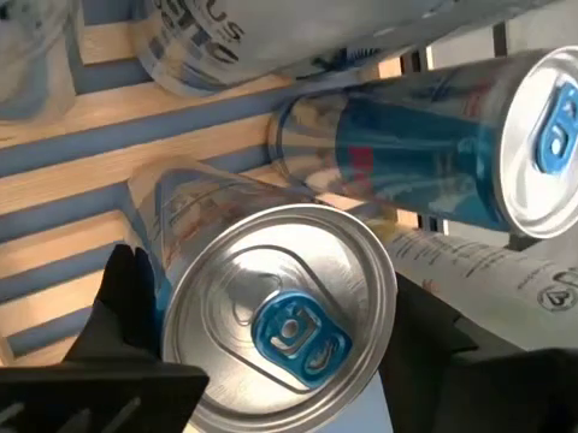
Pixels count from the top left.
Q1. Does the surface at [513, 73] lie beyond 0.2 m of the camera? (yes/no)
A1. no

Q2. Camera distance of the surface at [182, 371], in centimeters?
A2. 5.4 cm

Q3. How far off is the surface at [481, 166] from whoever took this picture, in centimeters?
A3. 11.0 cm

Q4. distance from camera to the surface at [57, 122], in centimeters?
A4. 15.6 cm

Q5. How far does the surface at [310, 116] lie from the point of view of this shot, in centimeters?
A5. 18.0 cm

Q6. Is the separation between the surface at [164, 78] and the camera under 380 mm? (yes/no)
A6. yes

